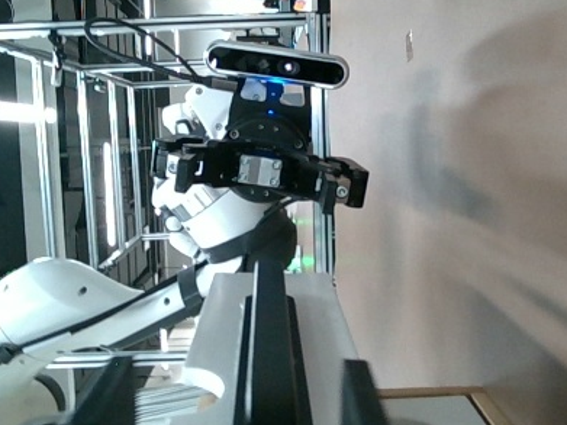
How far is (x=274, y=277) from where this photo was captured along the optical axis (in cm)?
29.7

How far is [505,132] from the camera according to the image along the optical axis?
0.359 metres

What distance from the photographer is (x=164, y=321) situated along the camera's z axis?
0.590 metres

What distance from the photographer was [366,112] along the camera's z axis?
0.847m

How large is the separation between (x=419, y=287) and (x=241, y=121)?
27.7 centimetres

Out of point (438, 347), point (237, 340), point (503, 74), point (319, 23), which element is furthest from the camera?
point (319, 23)

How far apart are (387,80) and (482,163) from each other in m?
0.315

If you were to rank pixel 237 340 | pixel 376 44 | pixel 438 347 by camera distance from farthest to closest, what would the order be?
pixel 376 44, pixel 438 347, pixel 237 340

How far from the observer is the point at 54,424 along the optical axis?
0.395 ft

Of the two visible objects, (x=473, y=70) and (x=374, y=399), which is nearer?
(x=374, y=399)

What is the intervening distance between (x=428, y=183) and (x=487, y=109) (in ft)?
0.521

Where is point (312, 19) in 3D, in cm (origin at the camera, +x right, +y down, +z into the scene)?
(10.0, -66.9, 191.1)

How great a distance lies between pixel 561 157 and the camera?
292 mm

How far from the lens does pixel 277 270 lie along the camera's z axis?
1.013 feet

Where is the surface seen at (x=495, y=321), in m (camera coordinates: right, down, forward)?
(0.146, 0.075, 0.392)

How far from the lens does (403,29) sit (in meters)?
0.603

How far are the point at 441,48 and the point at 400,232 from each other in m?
0.242

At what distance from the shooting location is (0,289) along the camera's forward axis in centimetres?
60.3

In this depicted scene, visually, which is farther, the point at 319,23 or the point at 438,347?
the point at 319,23

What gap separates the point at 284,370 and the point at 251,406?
0.075 ft

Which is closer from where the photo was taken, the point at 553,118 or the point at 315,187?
the point at 553,118

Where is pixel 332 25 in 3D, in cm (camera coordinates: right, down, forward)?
(10.9, -41.3, 121.6)

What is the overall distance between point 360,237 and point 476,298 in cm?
53.8
